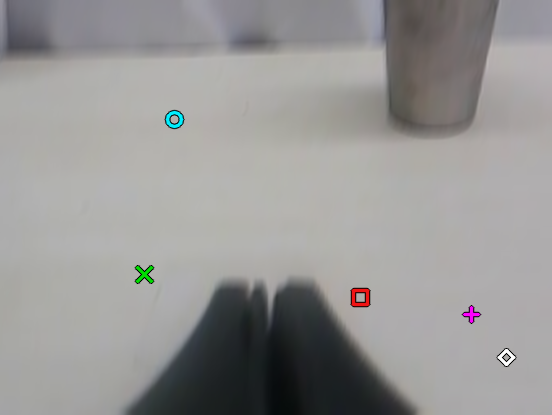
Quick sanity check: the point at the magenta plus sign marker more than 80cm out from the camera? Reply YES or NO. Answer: NO
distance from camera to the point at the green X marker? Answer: 43.6cm
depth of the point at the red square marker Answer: 41.2cm
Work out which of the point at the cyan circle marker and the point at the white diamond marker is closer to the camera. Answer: the point at the white diamond marker
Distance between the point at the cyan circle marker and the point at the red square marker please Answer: 24.0cm
